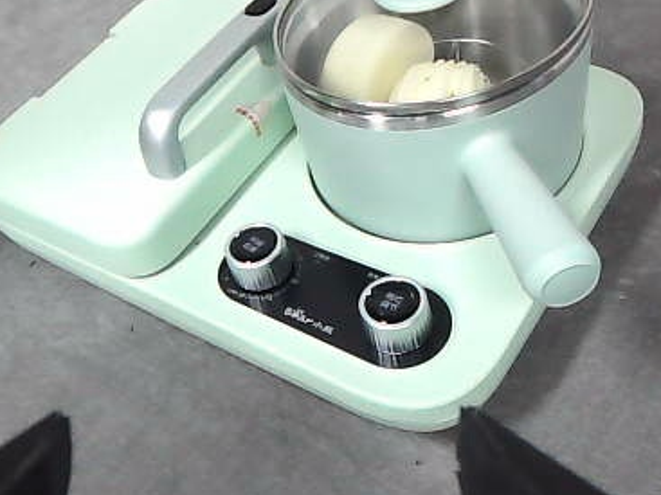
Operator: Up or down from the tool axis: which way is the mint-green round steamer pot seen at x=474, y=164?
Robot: The gripper should go down.
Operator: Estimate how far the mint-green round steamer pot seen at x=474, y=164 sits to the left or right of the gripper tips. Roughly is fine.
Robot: That's 4 in right.
